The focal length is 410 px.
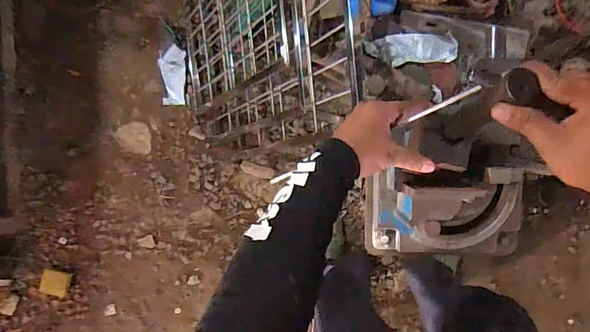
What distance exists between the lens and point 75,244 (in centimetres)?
140.6

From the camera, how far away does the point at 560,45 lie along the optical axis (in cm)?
114.0

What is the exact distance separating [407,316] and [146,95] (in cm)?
110.2

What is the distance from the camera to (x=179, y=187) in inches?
54.25

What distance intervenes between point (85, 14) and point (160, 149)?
1.486ft

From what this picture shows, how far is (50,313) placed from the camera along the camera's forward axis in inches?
54.09

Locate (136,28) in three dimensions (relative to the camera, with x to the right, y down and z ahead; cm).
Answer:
(-47.2, -41.6, 138.1)

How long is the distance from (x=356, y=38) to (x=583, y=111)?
419mm

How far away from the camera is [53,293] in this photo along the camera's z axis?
1.376 meters

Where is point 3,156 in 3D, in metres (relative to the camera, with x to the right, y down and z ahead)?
(-0.825, -0.021, 1.327)

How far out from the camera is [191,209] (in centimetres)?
137.1

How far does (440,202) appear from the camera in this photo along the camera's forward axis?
0.559 m

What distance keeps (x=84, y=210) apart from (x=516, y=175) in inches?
50.39

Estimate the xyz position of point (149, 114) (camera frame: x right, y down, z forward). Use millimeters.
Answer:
(-444, -156, 1392)

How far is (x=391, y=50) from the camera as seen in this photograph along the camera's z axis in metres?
0.731

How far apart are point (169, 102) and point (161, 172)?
0.727 ft

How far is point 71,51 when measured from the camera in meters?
1.400

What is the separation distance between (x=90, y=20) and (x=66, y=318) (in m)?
0.922
